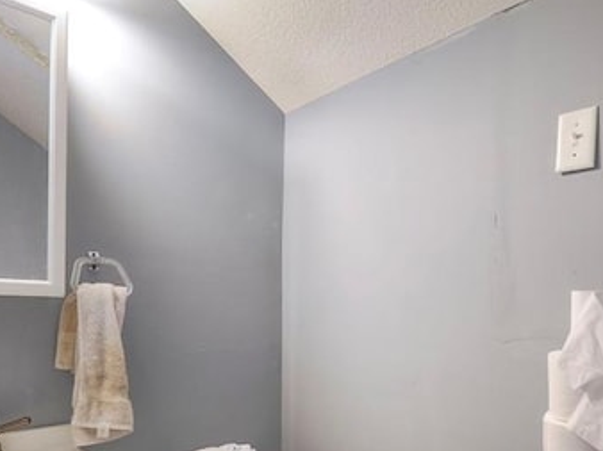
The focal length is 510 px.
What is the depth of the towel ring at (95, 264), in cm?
137.8
